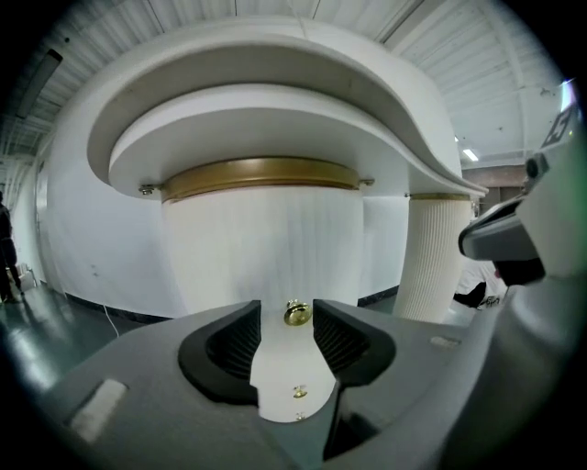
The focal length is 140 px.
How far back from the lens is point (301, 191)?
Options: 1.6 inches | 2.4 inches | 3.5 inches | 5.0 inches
5.0 inches
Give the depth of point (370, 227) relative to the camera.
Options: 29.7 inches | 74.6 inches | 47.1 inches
29.7 inches
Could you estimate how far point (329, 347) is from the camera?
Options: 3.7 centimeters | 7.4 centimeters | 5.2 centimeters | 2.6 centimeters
7.4 centimeters
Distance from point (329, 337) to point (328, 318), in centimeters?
1.4 centimeters
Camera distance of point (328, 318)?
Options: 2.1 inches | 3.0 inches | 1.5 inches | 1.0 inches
3.0 inches
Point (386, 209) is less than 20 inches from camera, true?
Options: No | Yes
No
